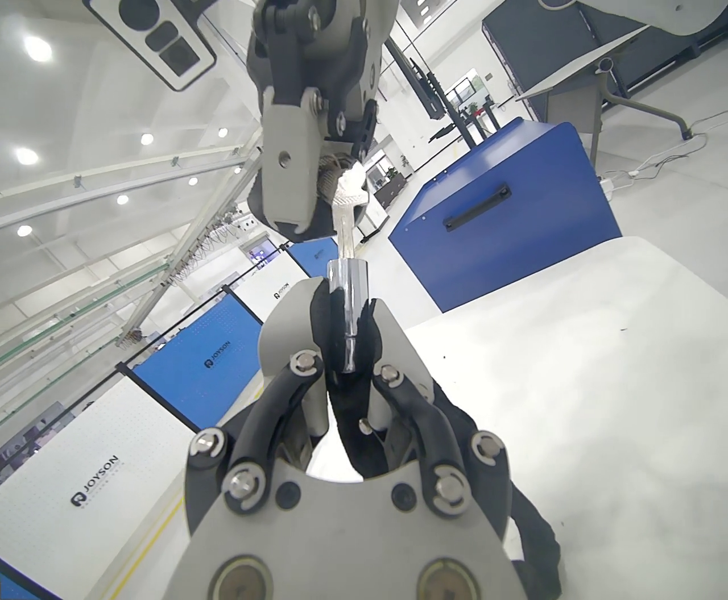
Question: Distance of the chrome lock cylinder seen at <349, 306> from camera < 0.19ft? Answer yes or no.
Answer: no

Question: I wonder if the silver key seen at <349, 211> is further away from the camera than the spot at <112, 390>. Answer yes or no.
Answer: no

Question: Report the depth value at the spot at <558, 81>. (Unit: feet)
Answer: 5.5ft

Question: How far off is the spot at <115, 348> from whoever took this picture? (Unit: feet)
Answer: 16.3ft

Question: Distance of the spot at <550, 154> from the lens? (Unit: feet)
Answer: 1.6ft

Question: Compute the norm of the vector from the spot at <550, 154> to the chrome lock cylinder seen at <349, 306>. (Unit: feet)
Answer: 1.9ft

Question: What's the range from the camera to the spot at <123, 212>? (Unit: feet)
Answer: 14.3ft

Question: I'm checking: the spot at <197, 100> further than 5.9ft from the camera? Answer yes or no.
Answer: yes

